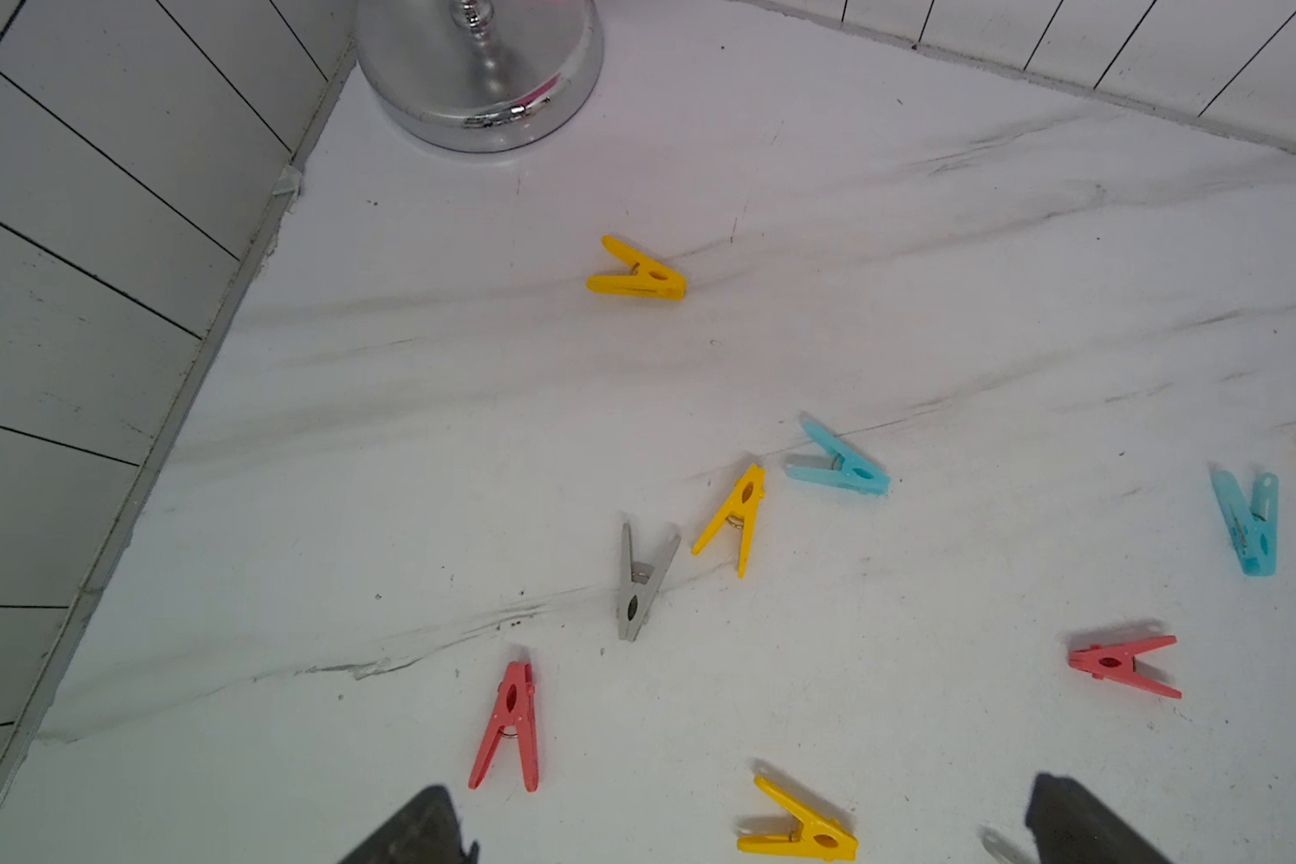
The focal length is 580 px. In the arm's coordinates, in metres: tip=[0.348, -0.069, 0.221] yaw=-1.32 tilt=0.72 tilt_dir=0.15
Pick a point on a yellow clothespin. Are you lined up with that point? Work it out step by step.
Yellow clothespin: pixel (817, 838)
Spot straight below the gripper: (693, 685)
Offset right in the picture ~ 0.060 m
Offset up in the picture ~ -0.066 m
Picture right, in the arm's axes = (cos(yaw), sin(yaw)) = (cos(-1.32), sin(-1.32)) = (0.248, -0.969)
Picture up, in the arm's axes = (-sin(yaw), cos(yaw)) = (0.969, 0.248)
Move = offset right * picture right + offset up * picture up = 0.060 * (0.248, -0.969) + (-0.066) * (0.969, 0.248) = (-0.049, -0.075) m
Goal = tip + move = (0.348, -0.069) + (-0.049, -0.075) = (0.299, -0.144) m
Length of the move = sqrt((-0.049)**2 + (-0.075)**2) = 0.090 m
Lined up (within 0.02 m)? 0.090 >= 0.02, so no
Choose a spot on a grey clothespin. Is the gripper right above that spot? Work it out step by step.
Grey clothespin: pixel (643, 574)
Spot straight below the gripper: (693, 685)
Offset right in the picture ~ -0.027 m
Offset up in the picture ~ 0.051 m
Picture right, in the arm's axes = (cos(yaw), sin(yaw)) = (cos(-1.32), sin(-1.32)) = (0.248, -0.969)
Picture up, in the arm's axes = (-sin(yaw), cos(yaw)) = (0.969, 0.248)
Move = offset right * picture right + offset up * picture up = -0.027 * (0.248, -0.969) + 0.051 * (0.969, 0.248) = (0.043, 0.039) m
Goal = tip + move = (0.348, -0.069) + (0.043, 0.039) = (0.391, -0.030) m
Length of the move = sqrt(0.043**2 + 0.039**2) = 0.058 m
Lined up (within 0.02 m)? 0.058 >= 0.02, so no
